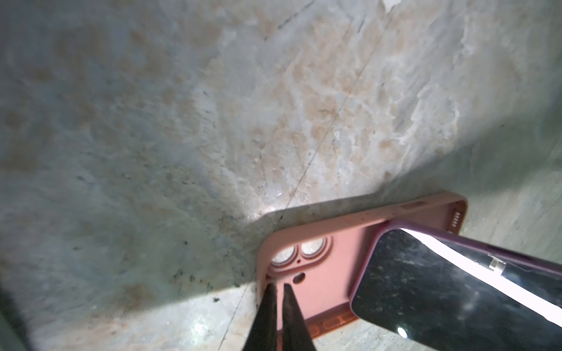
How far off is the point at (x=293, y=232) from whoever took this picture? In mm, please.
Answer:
95 millimeters.
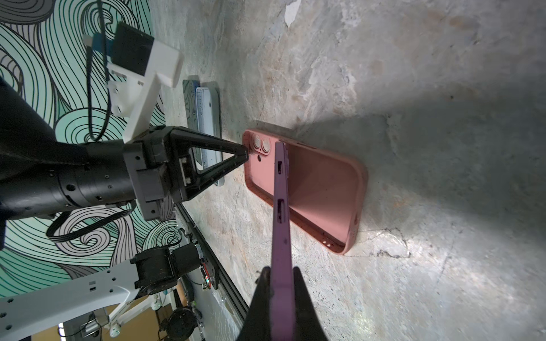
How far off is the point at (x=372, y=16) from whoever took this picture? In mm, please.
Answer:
112 millimeters.
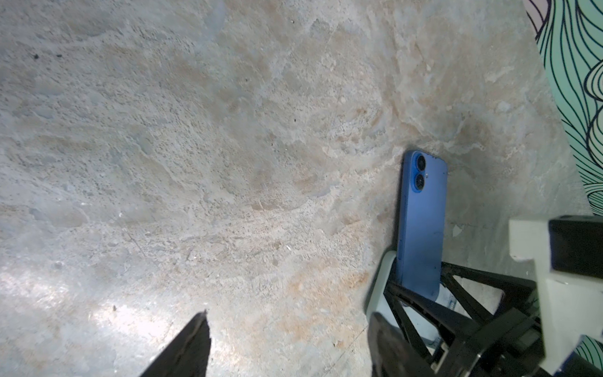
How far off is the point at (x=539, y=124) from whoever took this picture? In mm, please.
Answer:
414 millimeters.
